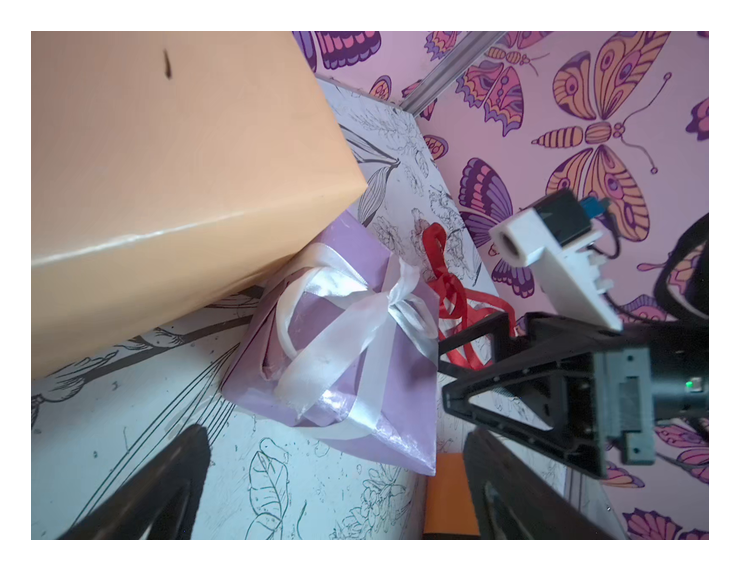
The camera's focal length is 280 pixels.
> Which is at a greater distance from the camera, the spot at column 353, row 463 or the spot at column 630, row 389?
spot at column 353, row 463
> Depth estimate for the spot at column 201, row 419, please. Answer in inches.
6.6
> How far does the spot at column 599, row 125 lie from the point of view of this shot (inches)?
20.1
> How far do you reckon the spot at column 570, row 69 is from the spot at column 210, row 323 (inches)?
25.9
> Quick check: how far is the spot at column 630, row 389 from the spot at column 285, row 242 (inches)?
7.5
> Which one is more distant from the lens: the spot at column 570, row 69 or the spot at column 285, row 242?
spot at column 570, row 69
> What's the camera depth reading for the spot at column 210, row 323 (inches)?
7.4
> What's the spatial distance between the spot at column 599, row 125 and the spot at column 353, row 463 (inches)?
24.0
